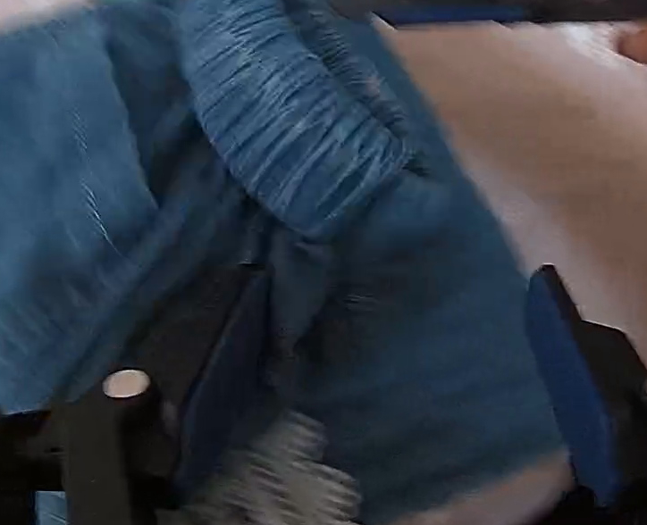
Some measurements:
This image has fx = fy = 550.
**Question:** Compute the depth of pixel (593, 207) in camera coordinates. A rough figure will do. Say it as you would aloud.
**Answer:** Twenty-three centimetres.

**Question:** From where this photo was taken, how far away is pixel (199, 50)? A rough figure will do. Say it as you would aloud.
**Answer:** Thirteen centimetres.

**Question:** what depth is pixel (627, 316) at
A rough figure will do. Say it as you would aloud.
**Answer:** Twenty-one centimetres.

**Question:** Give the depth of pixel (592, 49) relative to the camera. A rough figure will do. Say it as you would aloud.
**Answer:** Thirty centimetres.

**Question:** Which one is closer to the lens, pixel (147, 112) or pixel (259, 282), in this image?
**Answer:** Pixel (259, 282).

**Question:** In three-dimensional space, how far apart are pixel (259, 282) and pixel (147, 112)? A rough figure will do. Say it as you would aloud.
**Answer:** Six centimetres.

